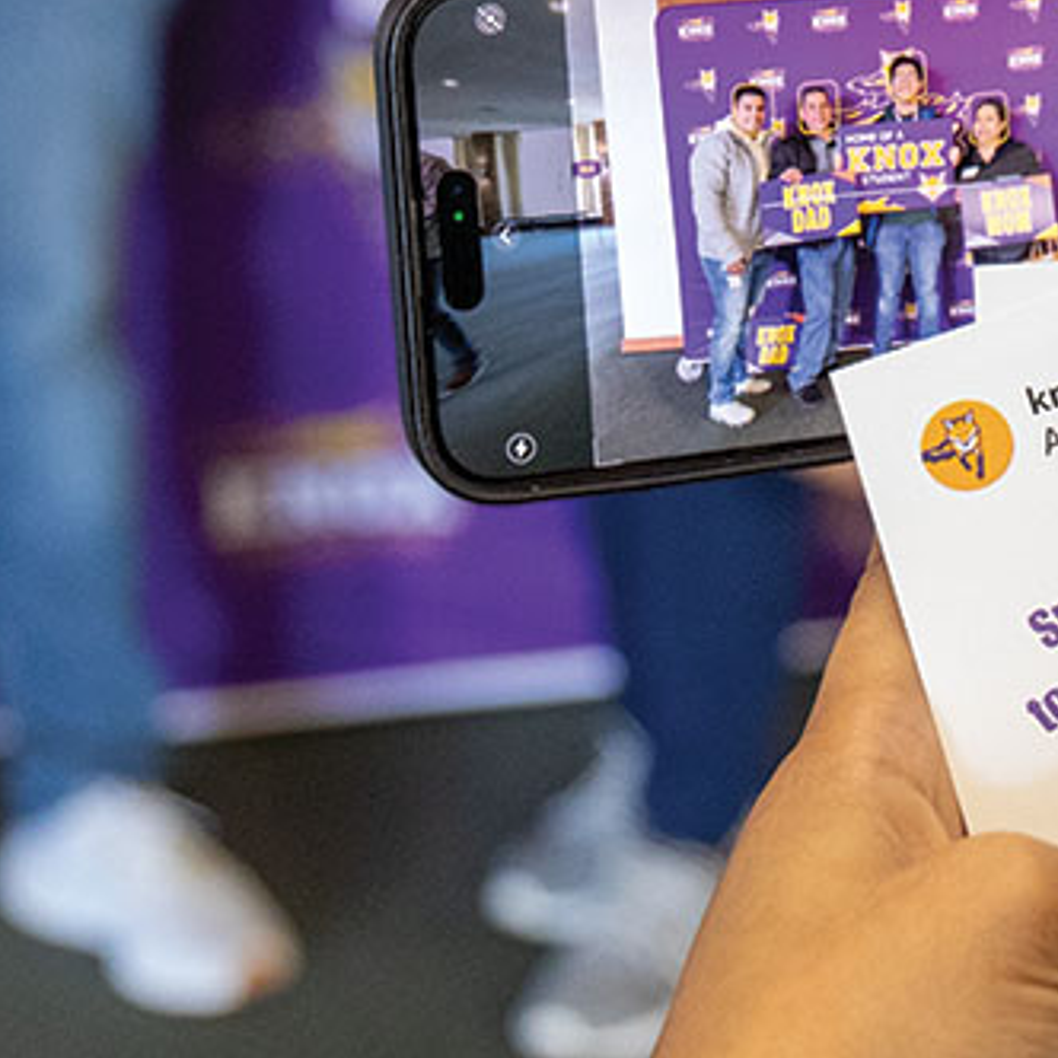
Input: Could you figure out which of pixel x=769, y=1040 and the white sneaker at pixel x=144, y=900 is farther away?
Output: white sneaker at pixel x=144, y=900
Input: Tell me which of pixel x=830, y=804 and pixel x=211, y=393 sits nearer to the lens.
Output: pixel x=830, y=804
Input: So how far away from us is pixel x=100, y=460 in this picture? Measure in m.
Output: 2.91
